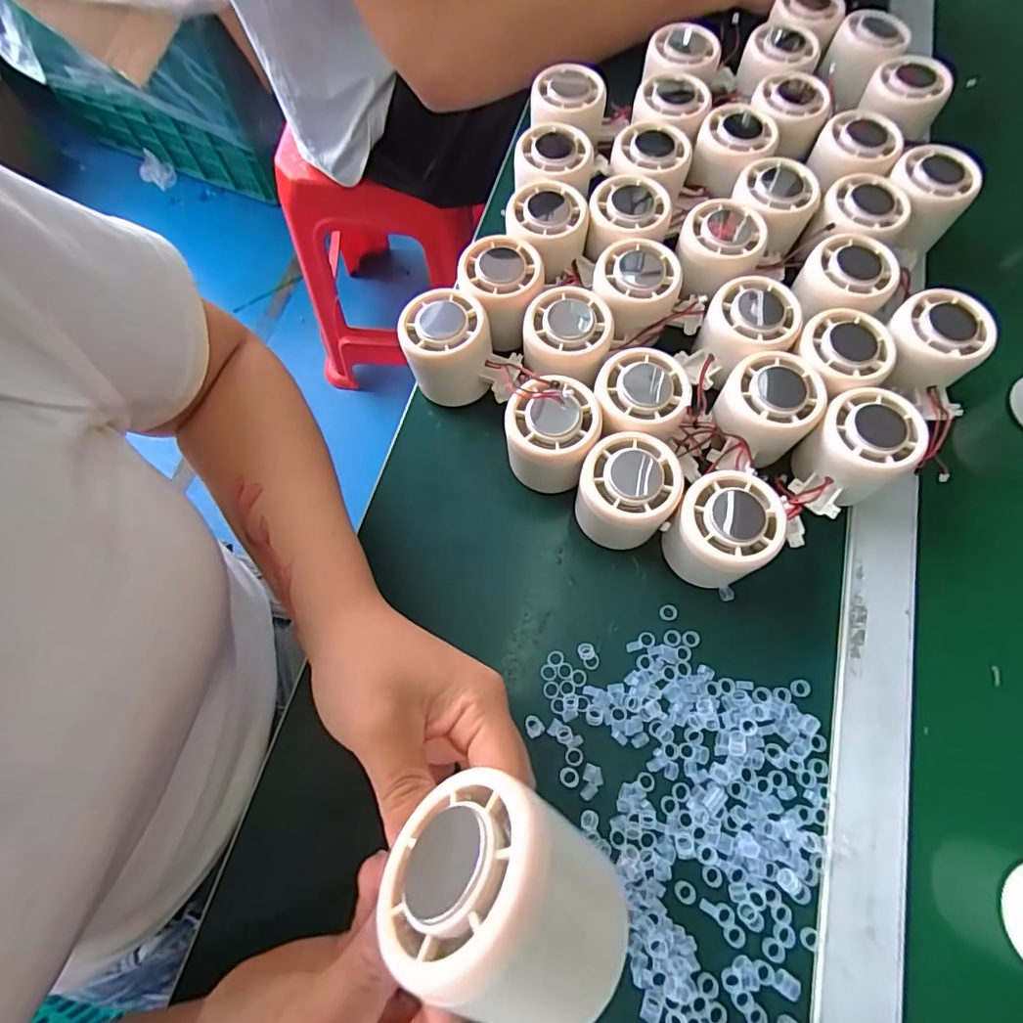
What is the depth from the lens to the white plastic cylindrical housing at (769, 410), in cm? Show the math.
Edges: (726, 435), (804, 362)
Actual span across the view ≈ 6.5 cm
Apparent span = √((804 - 726)² + (435 - 362)²) = 107 px
Focal length ≈ 550 px
Distance from the camera = focal length × actual span / apparent span = 550 × 6.5 / 107 = 33.4 cm
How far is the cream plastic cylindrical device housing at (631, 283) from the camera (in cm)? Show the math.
Edges: (629, 238), (629, 340)
Actual span across the view ≈ 6.6 cm
Apparent span = 340 - 238 = 102 px
Distance from the camera = focal length × actual span / apparent span = 550 × 6.6 / 102 = 35.6 cm
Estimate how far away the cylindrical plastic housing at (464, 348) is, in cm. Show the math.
Edges: (406, 360), (519, 360)
Actual span across the view ≈ 7.4 cm
Apparent span = 519 - 406 = 113 px
Distance from the camera = focal length × actual span / apparent span = 550 × 7.4 / 113 = 36.0 cm
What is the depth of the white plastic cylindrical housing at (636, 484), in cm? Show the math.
Edges: (629, 432), (629, 549)
Actual span across the view ≈ 6.9 cm
Apparent span = 549 - 432 = 117 px
Distance from the camera = focal length × actual span / apparent span = 550 × 6.9 / 117 = 32.4 cm
